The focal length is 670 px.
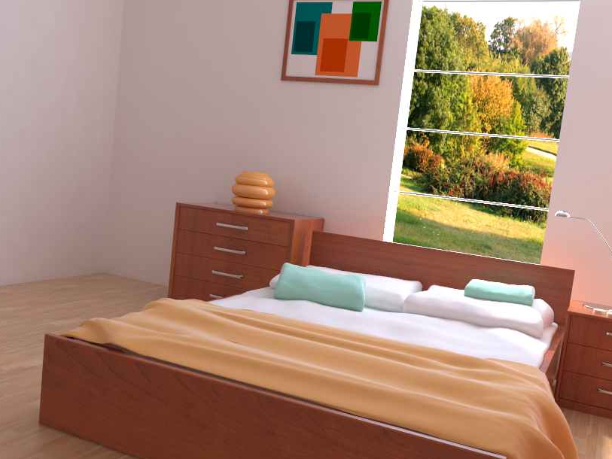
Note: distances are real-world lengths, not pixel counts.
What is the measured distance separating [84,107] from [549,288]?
314 cm

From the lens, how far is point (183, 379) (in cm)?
188

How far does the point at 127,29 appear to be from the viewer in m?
4.70

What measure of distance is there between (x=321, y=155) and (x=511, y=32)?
2.49 m

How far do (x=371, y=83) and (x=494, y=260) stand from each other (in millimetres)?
1276

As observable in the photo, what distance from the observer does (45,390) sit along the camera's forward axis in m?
2.11

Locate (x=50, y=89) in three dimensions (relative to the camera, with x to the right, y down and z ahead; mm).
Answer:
(-1603, -879, 4210)

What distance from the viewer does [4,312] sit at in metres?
3.45

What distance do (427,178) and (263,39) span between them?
222cm

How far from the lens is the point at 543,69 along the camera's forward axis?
5507mm

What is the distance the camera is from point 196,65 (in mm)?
4461

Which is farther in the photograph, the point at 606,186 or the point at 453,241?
the point at 453,241

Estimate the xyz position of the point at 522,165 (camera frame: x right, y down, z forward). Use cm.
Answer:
(181, -54, 560)

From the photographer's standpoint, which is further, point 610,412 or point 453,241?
point 453,241

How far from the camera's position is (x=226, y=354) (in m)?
1.98

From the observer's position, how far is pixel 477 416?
5.50 ft

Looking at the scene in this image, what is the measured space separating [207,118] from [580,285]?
2.51 metres

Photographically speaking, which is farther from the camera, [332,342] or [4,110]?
[4,110]

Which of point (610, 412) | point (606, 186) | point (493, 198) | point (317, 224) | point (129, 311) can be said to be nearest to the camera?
point (610, 412)

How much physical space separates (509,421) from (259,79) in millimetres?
3073

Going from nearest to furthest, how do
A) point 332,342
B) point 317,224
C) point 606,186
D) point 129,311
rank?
point 332,342, point 606,186, point 129,311, point 317,224

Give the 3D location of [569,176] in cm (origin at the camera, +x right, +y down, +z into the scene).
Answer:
(138, -28, 350)

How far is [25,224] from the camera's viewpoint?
13.7ft
